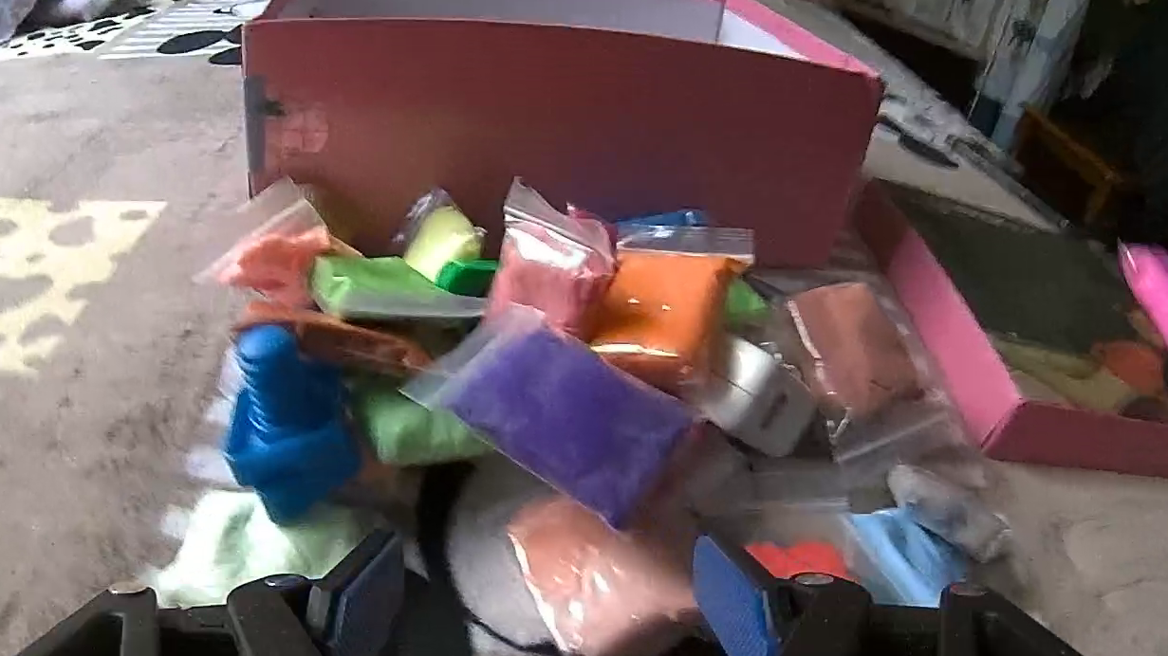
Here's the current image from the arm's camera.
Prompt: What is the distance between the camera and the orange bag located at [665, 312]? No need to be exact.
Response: 21 cm

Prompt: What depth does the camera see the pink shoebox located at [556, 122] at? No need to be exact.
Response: 27 cm

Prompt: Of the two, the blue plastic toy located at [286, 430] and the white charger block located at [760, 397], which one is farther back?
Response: the white charger block

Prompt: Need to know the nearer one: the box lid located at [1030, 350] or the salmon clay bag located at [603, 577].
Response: the salmon clay bag

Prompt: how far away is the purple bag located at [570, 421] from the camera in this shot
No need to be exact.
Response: 18 cm

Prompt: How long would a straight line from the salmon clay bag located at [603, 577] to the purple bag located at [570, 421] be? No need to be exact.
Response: 4 cm

